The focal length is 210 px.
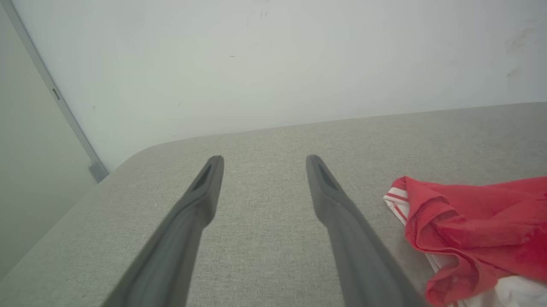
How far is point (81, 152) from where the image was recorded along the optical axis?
2.463 ft

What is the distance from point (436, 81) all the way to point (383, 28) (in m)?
0.245

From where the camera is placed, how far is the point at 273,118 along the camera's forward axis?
0.701 m

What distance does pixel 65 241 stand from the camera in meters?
0.282

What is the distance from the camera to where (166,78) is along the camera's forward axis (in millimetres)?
653

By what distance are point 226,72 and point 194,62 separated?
0.329 ft

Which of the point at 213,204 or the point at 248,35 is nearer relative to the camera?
the point at 213,204

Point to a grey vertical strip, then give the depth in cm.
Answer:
(55, 93), 66.3 cm

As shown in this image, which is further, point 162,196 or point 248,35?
point 248,35

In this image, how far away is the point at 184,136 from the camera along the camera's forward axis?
2.475 feet

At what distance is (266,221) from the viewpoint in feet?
0.834

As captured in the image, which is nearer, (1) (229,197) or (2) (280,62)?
(1) (229,197)

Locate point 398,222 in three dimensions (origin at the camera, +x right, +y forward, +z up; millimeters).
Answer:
(138, 227, -84)

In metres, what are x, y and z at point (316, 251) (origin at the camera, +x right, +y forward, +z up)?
(0.044, 0.215, -0.109)

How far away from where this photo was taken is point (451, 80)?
627 mm

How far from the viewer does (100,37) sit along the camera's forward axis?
59.6cm

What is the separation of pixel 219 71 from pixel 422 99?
2.128 ft

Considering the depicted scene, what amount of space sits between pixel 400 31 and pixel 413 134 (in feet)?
1.213
